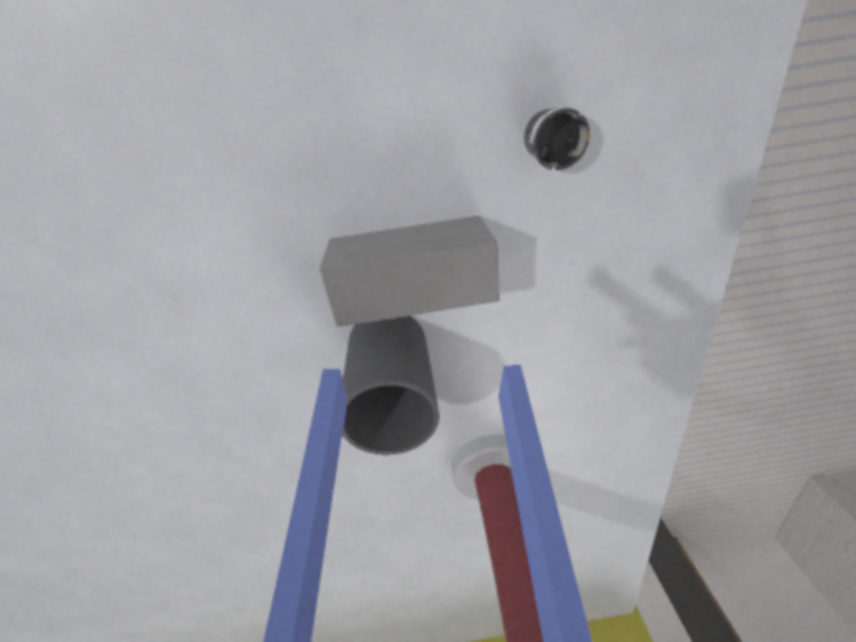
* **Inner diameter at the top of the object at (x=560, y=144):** 3.3 centimetres
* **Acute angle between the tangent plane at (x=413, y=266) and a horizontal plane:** 1 deg
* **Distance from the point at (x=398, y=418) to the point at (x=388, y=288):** 11.7 centimetres
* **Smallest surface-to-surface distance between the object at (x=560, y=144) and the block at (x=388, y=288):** 5.3 centimetres
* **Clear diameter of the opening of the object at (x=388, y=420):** 6.4 centimetres
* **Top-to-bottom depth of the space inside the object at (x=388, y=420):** 9.1 centimetres
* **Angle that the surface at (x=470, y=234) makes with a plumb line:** 0 deg
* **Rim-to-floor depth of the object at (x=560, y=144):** 2.6 centimetres
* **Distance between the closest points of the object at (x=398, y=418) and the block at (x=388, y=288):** 2.4 centimetres
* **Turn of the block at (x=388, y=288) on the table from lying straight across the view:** 7 deg
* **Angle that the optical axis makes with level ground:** 58 deg
